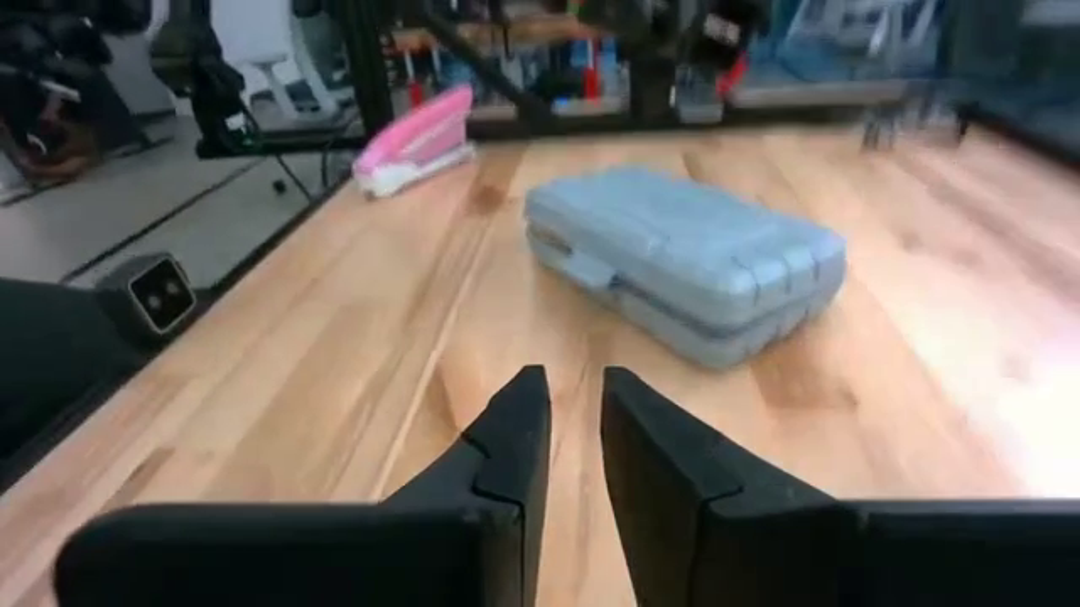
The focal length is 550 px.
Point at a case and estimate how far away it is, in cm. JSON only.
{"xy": [685, 253], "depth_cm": 30.2}
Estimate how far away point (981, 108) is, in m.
0.63
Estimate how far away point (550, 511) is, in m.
0.24
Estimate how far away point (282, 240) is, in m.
0.52
